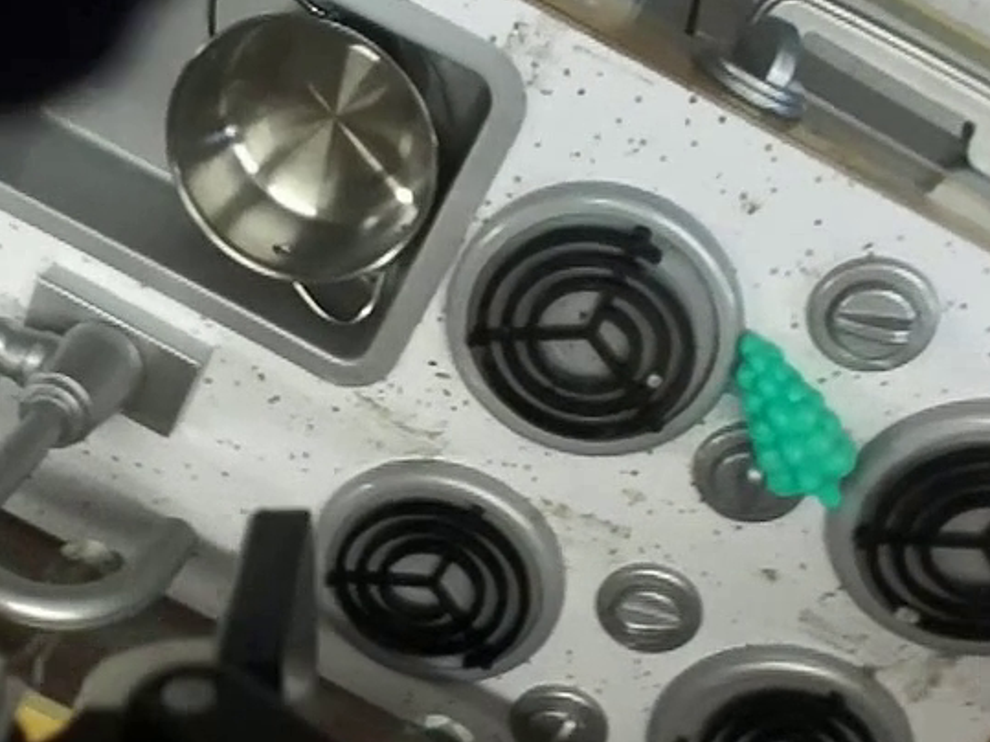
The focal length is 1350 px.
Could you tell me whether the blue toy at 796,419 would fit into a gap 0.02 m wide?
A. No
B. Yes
A
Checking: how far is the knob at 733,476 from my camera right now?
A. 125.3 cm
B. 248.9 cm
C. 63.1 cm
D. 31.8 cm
C
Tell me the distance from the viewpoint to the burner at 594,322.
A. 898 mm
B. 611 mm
B
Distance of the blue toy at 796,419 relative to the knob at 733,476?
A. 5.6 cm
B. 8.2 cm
A
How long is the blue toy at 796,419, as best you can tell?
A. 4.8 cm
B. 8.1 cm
B
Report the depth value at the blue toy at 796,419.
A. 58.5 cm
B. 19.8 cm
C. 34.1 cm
A
